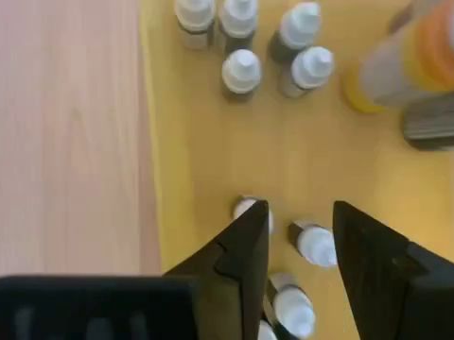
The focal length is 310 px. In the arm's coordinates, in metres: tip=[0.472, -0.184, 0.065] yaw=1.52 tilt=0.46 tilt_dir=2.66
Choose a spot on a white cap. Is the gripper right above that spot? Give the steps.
White cap: at (241, 69)
Going straight down, the gripper lands at: (261, 209)
Gap right in the picture ~ -0.018 m
Gap up in the picture ~ 0.064 m
Picture right, in the arm's axes = (cos(yaw), sin(yaw)) = (cos(1.52), sin(1.52)) = (0.051, 0.999)
Picture up, in the arm's axes = (-sin(yaw), cos(yaw)) = (-0.999, 0.051)
Move = gap right * picture right + gap up * picture up = -0.018 * (0.051, 0.999) + 0.064 * (-0.999, 0.051) = (-0.065, -0.015) m
Goal = tip + move = (0.472, -0.184) + (-0.065, -0.015) = (0.407, -0.199) m
Distance to move = sqrt((-0.065)**2 + (-0.015)**2) = 0.067 m
Lined up (within 0.02 m)? 0.067 >= 0.02, so no
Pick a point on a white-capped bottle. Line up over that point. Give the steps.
White-capped bottle: at (197, 19)
Going straight down, the gripper lands at: (261, 209)
Gap right in the picture ~ -0.038 m
Gap up in the picture ~ 0.090 m
Picture right, in the arm's axes = (cos(yaw), sin(yaw)) = (cos(1.52), sin(1.52)) = (0.051, 0.999)
Picture up, in the arm's axes = (-sin(yaw), cos(yaw)) = (-0.999, 0.051)
Move = gap right * picture right + gap up * picture up = -0.038 * (0.051, 0.999) + 0.090 * (-0.999, 0.051) = (-0.092, -0.033) m
Goal = tip + move = (0.472, -0.184) + (-0.092, -0.033) = (0.380, -0.217) m
Distance to move = sqrt((-0.092)**2 + (-0.033)**2) = 0.098 m
Lined up already (within 0.02 m)? 0.098 >= 0.02, so no
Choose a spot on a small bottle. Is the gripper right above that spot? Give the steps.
Small bottle: at (306, 76)
Going straight down, the gripper lands at: (261, 209)
Gap right in the picture ~ 0.015 m
Gap up in the picture ~ 0.067 m
Picture right, in the arm's axes = (cos(yaw), sin(yaw)) = (cos(1.52), sin(1.52)) = (0.051, 0.999)
Picture up, in the arm's axes = (-sin(yaw), cos(yaw)) = (-0.999, 0.051)
Move = gap right * picture right + gap up * picture up = 0.015 * (0.051, 0.999) + 0.067 * (-0.999, 0.051) = (-0.066, 0.018) m
Goal = tip + move = (0.472, -0.184) + (-0.066, 0.018) = (0.406, -0.166) m
Distance to move = sqrt((-0.066)**2 + 0.018**2) = 0.068 m
Lined up (within 0.02 m)? 0.068 >= 0.02, so no
